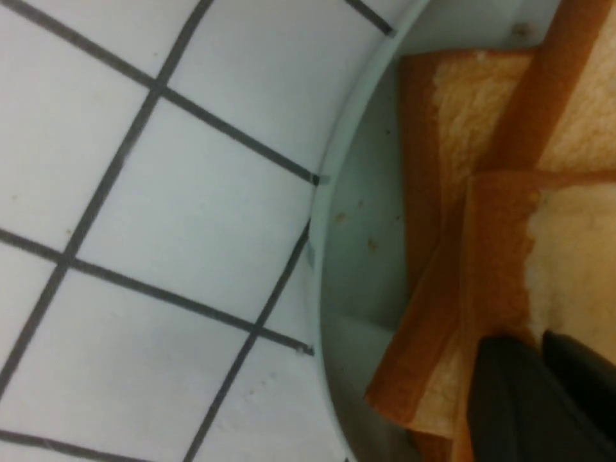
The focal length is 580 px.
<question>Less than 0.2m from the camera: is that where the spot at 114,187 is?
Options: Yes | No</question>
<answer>Yes</answer>
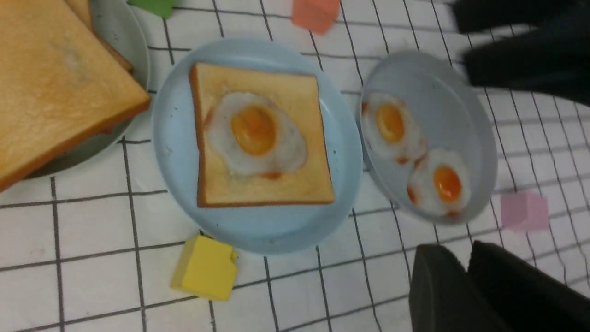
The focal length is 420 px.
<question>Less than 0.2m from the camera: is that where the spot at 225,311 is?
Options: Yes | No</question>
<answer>No</answer>
